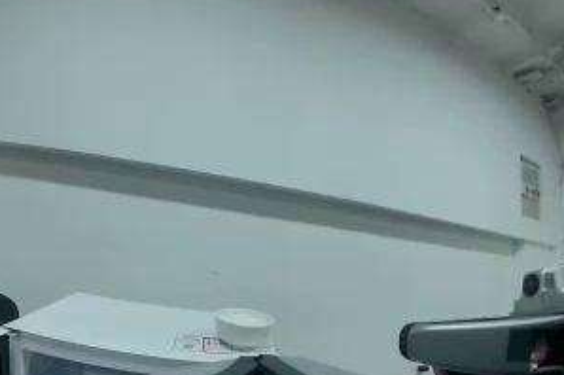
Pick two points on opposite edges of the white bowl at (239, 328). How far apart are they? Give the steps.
True size ≈ 8.8 cm
Edge pixels: (216, 329), (271, 329)
Size in the image = 271 - 216 = 55 px
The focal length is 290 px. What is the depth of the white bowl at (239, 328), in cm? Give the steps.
Distance from the camera = focal length * true size / size in the image = 290 * 8.8 / 55 = 46.4 cm
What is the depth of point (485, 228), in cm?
187.7
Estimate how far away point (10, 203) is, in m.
1.296
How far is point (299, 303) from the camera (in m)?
1.605
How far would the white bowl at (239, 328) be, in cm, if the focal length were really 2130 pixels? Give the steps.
Distance from the camera = focal length * true size / size in the image = 2130 * 8.8 / 55 = 340.8 cm
